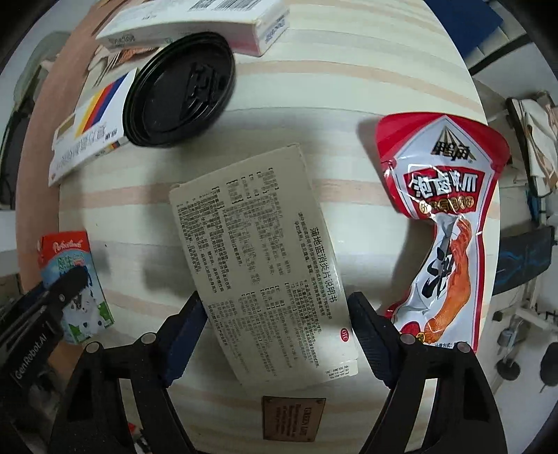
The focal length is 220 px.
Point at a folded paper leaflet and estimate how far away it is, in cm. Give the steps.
Location: (265, 258)
Edge pixels: (200, 298), (335, 255)
Span in the image = sqrt((335 - 200)**2 + (298 - 255)**2) = 142 px
True span ~ 6.8 cm
Depth = focal length * true span / span in the image = 220 * 6.8 / 142 = 10.5 cm
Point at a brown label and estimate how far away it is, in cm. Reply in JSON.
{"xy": [291, 417], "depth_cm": 13.7}
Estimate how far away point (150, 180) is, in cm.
12.7
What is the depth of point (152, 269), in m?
0.134
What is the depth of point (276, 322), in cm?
9.8
